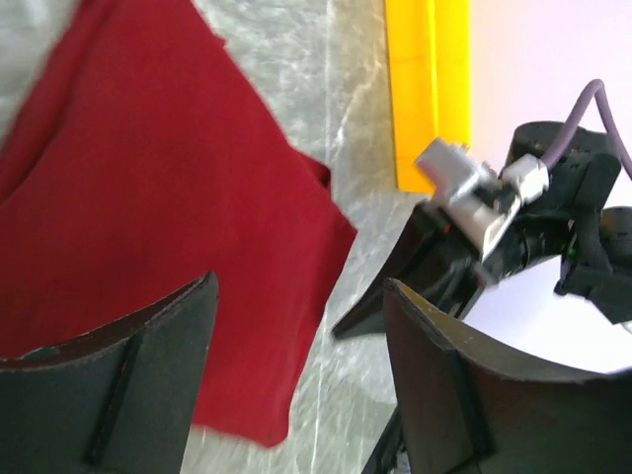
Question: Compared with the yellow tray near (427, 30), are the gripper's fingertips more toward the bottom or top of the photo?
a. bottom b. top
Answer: a

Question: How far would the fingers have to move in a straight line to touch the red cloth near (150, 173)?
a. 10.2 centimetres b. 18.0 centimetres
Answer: a

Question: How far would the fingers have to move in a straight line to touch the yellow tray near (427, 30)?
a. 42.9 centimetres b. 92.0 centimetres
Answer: a

